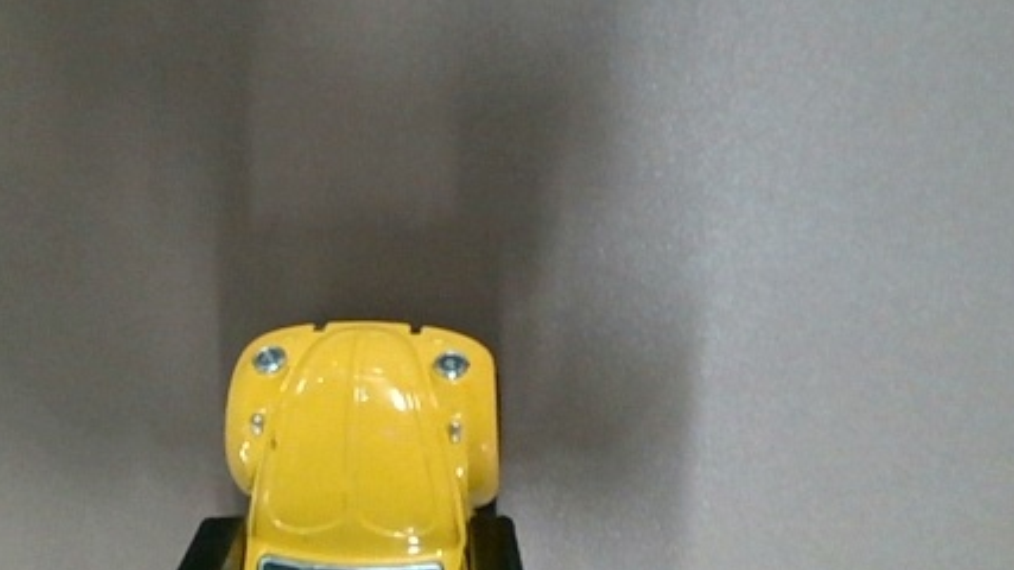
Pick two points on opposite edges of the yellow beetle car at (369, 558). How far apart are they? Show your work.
Real size ≈ 3.2 cm
Edges: (245, 558), (464, 558)
Apparent size = 464 − 245 = 219 px
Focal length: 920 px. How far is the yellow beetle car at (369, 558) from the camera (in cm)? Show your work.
Distance from the camera = focal length × real size / apparent size = 920 × 3.2 / 219 = 13.4 cm
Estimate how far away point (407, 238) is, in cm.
16.6
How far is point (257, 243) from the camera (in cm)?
16.8
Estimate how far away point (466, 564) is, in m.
0.141
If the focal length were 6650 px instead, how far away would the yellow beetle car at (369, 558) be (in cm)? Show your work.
Distance from the camera = focal length × real size / apparent size = 6650 × 3.2 / 219 = 97.2 cm
